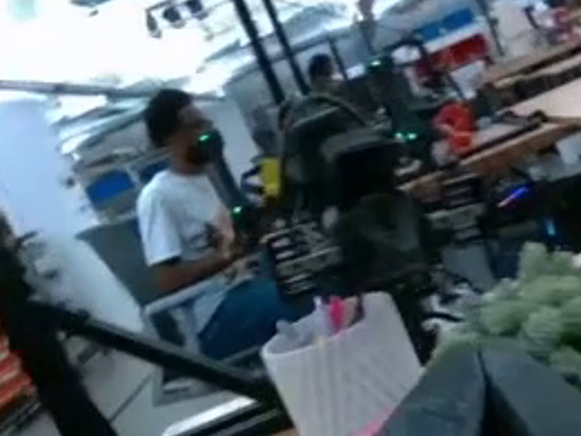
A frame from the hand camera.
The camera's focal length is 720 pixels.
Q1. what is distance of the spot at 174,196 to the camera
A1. 2602 millimeters.

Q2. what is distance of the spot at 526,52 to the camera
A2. 3993 millimeters.

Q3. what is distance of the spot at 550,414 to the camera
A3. 72 millimeters.

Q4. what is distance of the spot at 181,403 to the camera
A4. 2610 millimeters.

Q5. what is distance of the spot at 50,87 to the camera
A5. 5117 millimeters.

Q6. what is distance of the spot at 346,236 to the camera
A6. 550 millimeters.

